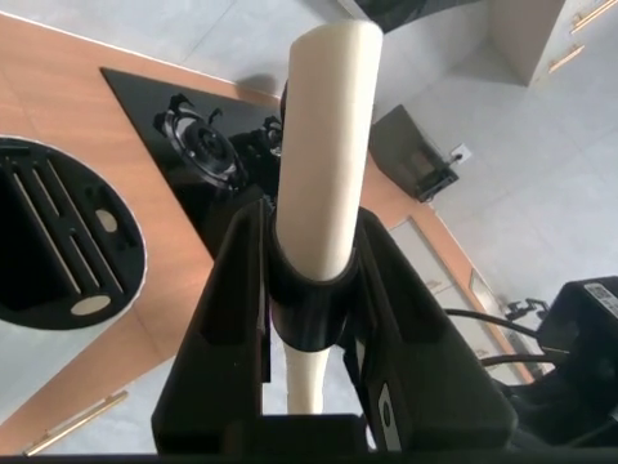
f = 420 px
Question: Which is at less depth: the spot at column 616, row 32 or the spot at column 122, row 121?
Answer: the spot at column 122, row 121

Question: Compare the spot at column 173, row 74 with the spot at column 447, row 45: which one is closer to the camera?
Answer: the spot at column 173, row 74

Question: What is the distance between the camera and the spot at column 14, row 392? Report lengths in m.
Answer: 0.262 m

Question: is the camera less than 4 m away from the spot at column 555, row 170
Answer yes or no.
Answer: yes

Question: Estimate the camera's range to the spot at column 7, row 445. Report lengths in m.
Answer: 0.332 m

